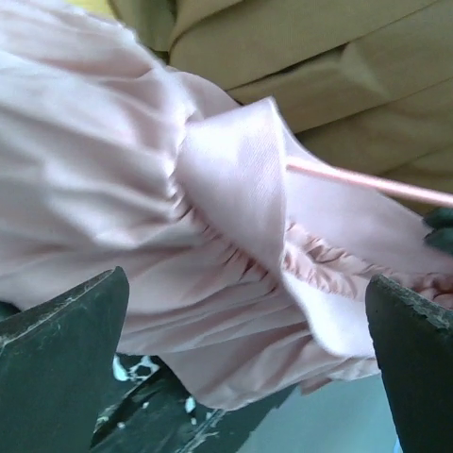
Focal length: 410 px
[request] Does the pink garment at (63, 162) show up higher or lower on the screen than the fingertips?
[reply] Higher.
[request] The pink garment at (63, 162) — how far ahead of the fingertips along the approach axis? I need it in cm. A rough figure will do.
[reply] 4 cm.
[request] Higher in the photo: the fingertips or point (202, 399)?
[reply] The fingertips.
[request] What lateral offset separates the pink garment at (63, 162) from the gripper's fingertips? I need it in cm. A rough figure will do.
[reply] Left by 7 cm.
